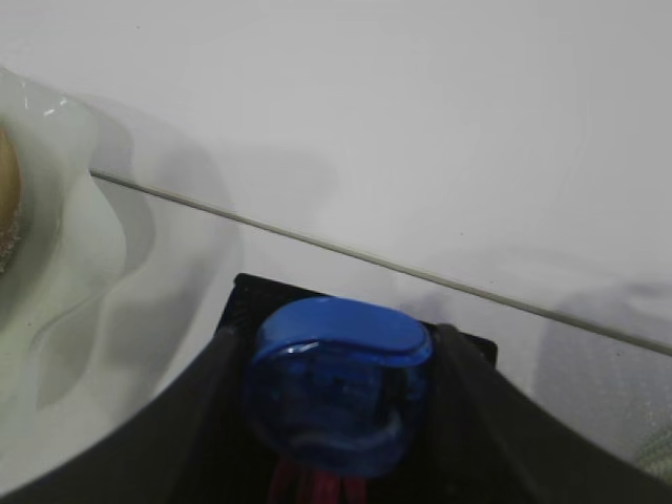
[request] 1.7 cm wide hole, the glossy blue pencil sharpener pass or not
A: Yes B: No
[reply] B
